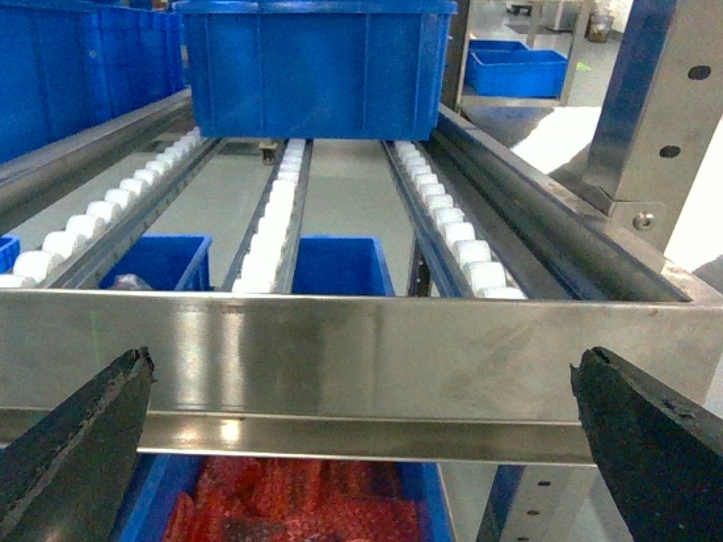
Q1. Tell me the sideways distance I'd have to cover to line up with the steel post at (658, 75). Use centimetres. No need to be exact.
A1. Looks like 19 centimetres to the right.

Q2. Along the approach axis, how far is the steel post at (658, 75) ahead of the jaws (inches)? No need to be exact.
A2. 9 inches or so.

